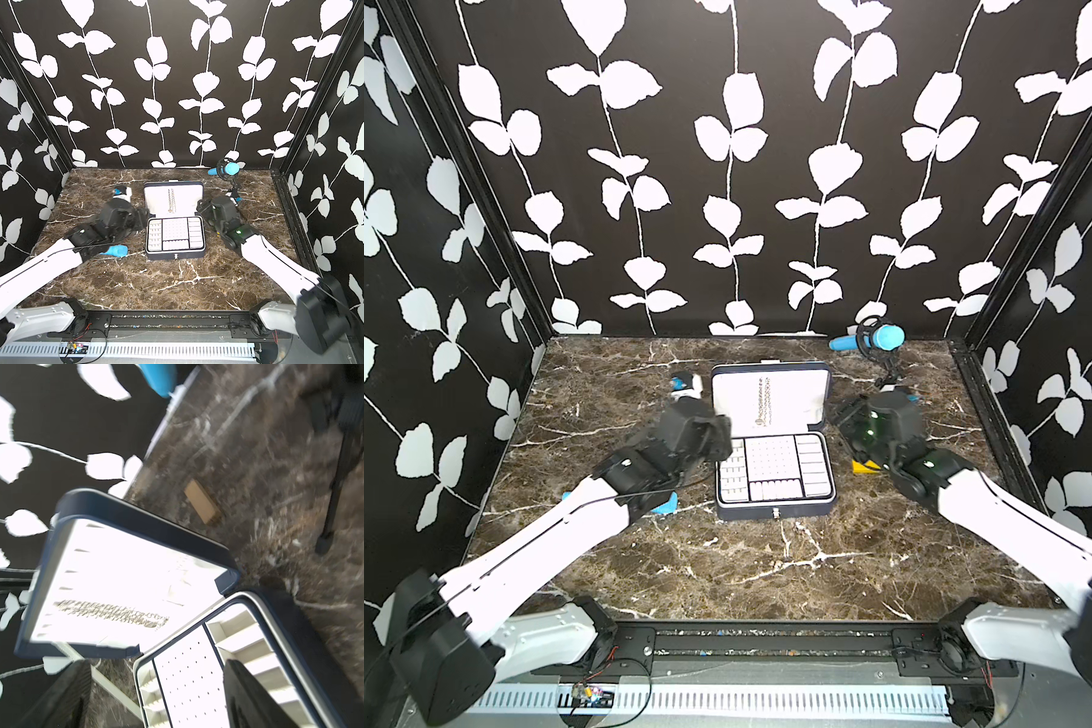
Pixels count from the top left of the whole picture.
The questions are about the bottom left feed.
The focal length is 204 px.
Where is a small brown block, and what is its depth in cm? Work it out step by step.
Location: (203, 505)
Edge pixels: (187, 483), (216, 522)
Size in pixels = sqrt((216 - 187)^2 + (522 - 483)^2) = 49 px
Real size: about 7.8 cm
Distance from the camera = focal length * real size / size in pixels = 204 * 7.8 / 49 = 32.5 cm
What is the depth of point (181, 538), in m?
0.165
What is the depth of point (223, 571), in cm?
20.0
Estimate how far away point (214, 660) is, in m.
0.205
